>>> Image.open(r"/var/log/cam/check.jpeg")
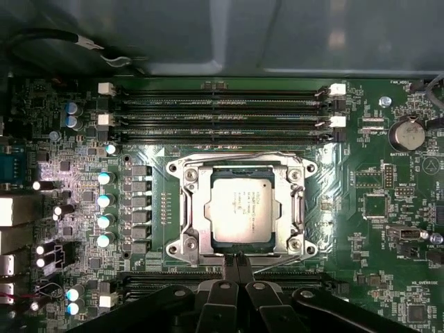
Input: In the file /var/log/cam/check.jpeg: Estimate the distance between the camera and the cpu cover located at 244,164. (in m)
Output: As far as I can tell, the cpu cover located at 244,164 is 0.187 meters from the camera.
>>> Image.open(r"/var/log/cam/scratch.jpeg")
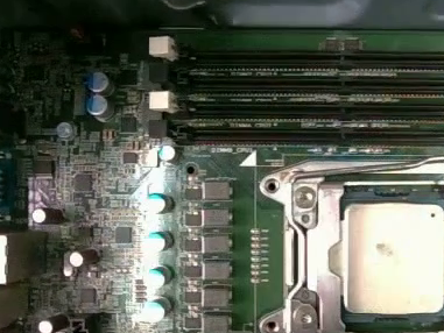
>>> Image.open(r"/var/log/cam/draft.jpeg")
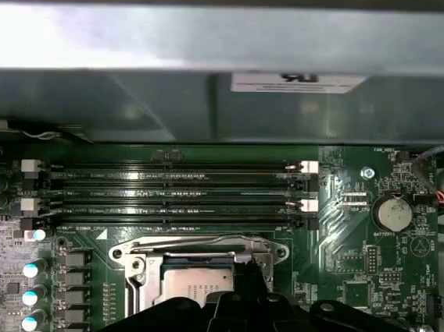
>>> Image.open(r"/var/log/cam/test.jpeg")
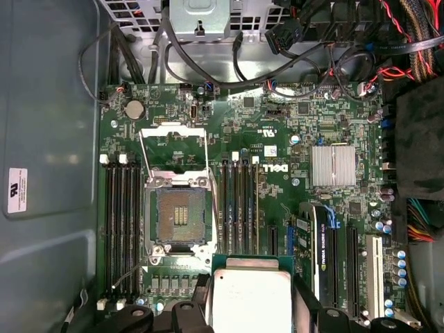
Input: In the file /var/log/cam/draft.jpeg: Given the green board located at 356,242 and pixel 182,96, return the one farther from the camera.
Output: Checking the green board located at 356,242 against pixel 182,96, the farther from the camera turns out to be the green board located at 356,242.
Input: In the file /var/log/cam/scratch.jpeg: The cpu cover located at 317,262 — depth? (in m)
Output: The image puts the cpu cover located at 317,262 at a depth of 0.171 meters.
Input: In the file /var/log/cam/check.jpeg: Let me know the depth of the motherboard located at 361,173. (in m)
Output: The depth of the motherboard located at 361,173 is 0.189 meters.
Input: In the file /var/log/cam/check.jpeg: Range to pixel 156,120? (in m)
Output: The estimated depth of pixel 156,120 from the camera is 0.187 meters.
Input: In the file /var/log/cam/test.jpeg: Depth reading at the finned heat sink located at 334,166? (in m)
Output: The range from the camera to the finned heat sink located at 334,166 is 0.280 meters.
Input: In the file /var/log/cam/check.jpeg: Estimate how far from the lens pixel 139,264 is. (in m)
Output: Relative to the camera, pixel 139,264 sits at a depth of 0.188 meters.
